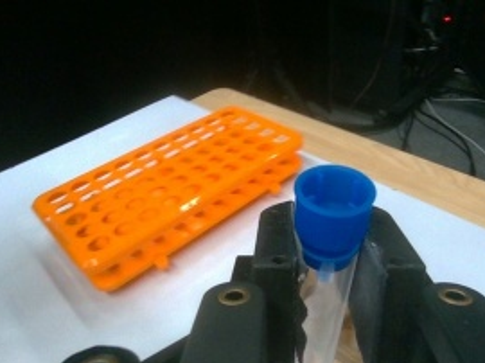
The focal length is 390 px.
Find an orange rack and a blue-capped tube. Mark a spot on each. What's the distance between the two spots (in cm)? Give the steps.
Orange rack: pixel (126, 212), depth: about 32.9 cm
Blue-capped tube: pixel (335, 193), depth: about 7.5 cm
Offset across the image: about 14.2 cm
Depth offset = 32.9 - 7.5 = 25.4 cm
Straight-line distance = sqrt(offset across the image^2 + depth offset^2) = sqrt(14.2^2 + 25.4^2) = 29.1 cm
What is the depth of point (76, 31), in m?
1.036
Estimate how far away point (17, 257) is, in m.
0.367
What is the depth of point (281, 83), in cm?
158.6
